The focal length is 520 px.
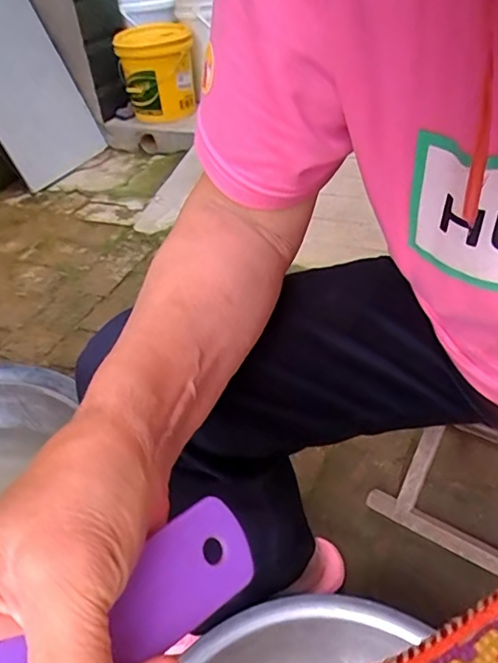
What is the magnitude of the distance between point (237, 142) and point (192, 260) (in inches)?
2.89

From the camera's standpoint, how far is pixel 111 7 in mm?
1697

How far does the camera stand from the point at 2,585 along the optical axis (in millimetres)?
149

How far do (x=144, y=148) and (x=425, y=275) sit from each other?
151.4 centimetres

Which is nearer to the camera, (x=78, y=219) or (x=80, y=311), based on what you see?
(x=80, y=311)

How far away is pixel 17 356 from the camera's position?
3.304 feet

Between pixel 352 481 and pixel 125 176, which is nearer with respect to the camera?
pixel 352 481

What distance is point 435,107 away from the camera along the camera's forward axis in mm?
261

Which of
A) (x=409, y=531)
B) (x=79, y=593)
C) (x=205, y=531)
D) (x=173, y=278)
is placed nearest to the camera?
(x=79, y=593)

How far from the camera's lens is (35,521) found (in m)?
0.153

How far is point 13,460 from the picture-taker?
792mm

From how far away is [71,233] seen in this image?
4.539 ft

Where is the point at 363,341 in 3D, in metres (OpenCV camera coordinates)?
(0.092, 0.008, 0.415)

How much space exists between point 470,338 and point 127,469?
30.7 centimetres

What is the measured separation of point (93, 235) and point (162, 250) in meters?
1.102

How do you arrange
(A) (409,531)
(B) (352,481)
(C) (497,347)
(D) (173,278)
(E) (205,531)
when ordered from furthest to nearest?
(B) (352,481)
(A) (409,531)
(C) (497,347)
(D) (173,278)
(E) (205,531)

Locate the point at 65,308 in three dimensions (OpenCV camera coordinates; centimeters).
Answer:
(-39.6, -4.9, 111.9)

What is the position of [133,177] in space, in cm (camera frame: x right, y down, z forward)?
(-35.4, -47.2, 159.0)

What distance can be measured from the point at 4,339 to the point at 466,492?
34.95 inches

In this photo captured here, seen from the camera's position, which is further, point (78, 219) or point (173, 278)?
point (78, 219)

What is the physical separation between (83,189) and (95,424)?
1.502 m

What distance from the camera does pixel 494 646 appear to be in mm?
169

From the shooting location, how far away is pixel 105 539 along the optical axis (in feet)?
0.500
